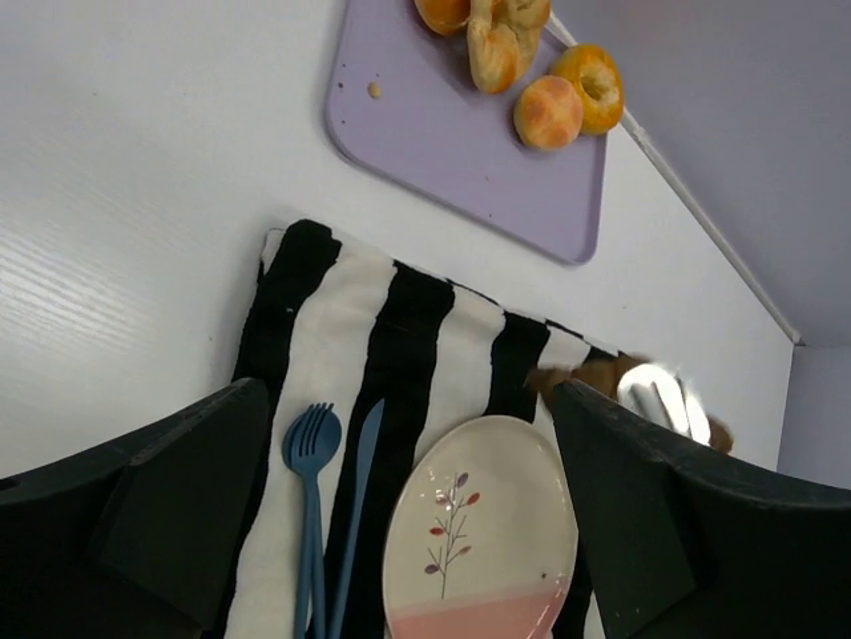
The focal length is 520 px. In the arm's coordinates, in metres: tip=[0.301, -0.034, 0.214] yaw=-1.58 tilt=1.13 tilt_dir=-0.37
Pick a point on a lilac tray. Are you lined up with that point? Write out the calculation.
Lilac tray: at (439, 136)
Going straight down, the gripper lands at: (220, 389)
Gap right in the image ~ 0.163 m
Gap up in the image ~ 0.205 m
Image right, in the arm's axes = (cos(yaw), sin(yaw)) = (cos(-1.58), sin(-1.58)) = (-0.009, -1.000)
Image up, in the arm's axes = (-sin(yaw), cos(yaw)) = (1.000, -0.009)
Move = gap right * image right + gap up * image up = 0.163 * (-0.009, -1.000) + 0.205 * (1.000, -0.009) = (0.204, -0.165) m
Goal = tip + move = (0.301, -0.034) + (0.204, -0.165) = (0.505, -0.199) m
Length of the move = sqrt(0.204**2 + (-0.165)**2) = 0.262 m
Lined up (within 0.02 m)? 0.262 >= 0.02, so no
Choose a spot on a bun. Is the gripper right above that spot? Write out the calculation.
Bun: at (548, 109)
Going straight down, the gripper lands at: (220, 389)
Gap right in the image ~ 0.257 m
Gap up in the image ~ 0.242 m
Image right, in the arm's axes = (cos(yaw), sin(yaw)) = (cos(-1.58), sin(-1.58)) = (-0.009, -1.000)
Image up, in the arm's axes = (-sin(yaw), cos(yaw)) = (1.000, -0.009)
Move = gap right * image right + gap up * image up = 0.257 * (-0.009, -1.000) + 0.242 * (1.000, -0.009) = (0.240, -0.259) m
Goal = tip + move = (0.301, -0.034) + (0.240, -0.259) = (0.541, -0.293) m
Length of the move = sqrt(0.240**2 + (-0.259)**2) = 0.353 m
Lined up (within 0.02 m)? 0.353 >= 0.02, so no
